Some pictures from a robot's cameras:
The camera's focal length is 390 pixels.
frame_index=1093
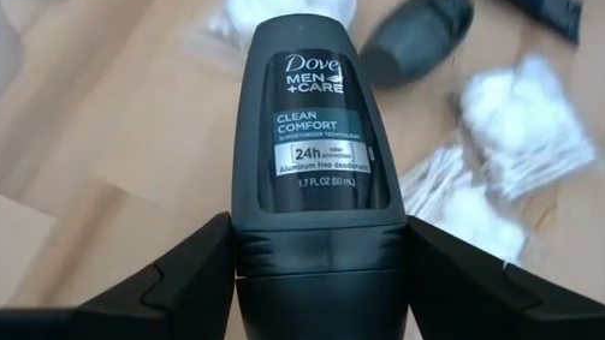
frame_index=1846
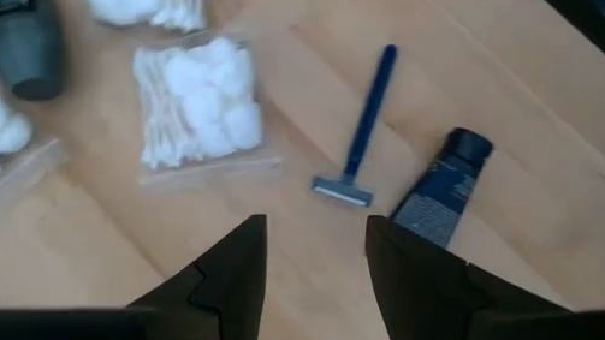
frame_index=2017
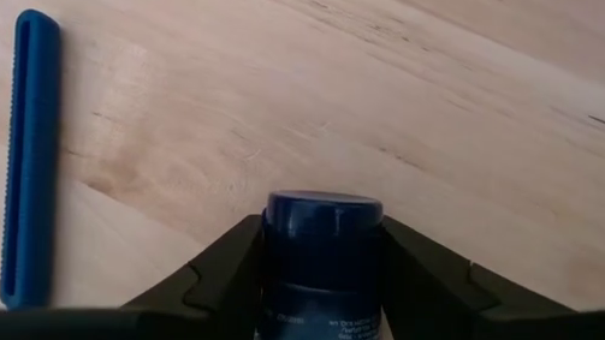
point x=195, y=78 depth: 0.120 metres
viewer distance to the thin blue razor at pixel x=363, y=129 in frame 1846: 0.268 metres
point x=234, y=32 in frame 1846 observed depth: 0.278 metres
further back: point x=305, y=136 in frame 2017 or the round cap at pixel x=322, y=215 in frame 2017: point x=305, y=136 in frame 2017
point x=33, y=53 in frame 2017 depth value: 0.110 metres
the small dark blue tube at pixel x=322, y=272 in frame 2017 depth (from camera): 0.086 metres
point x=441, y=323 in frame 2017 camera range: 0.069 metres
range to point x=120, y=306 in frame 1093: 0.058 metres
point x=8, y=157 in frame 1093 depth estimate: 0.189 metres
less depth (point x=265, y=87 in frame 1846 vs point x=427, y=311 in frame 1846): point x=427, y=311 in frame 1846
